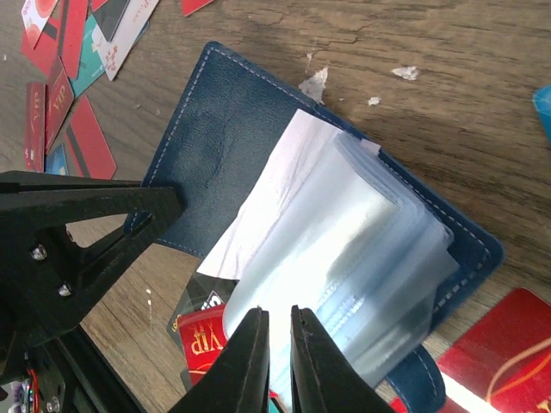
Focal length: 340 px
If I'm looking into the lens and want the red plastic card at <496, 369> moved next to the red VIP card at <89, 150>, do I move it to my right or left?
right
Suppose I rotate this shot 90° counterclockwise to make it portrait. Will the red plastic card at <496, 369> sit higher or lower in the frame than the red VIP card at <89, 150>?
higher
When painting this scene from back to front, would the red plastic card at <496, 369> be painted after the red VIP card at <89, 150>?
yes
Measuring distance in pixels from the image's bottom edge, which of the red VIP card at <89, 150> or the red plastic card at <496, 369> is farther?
the red VIP card
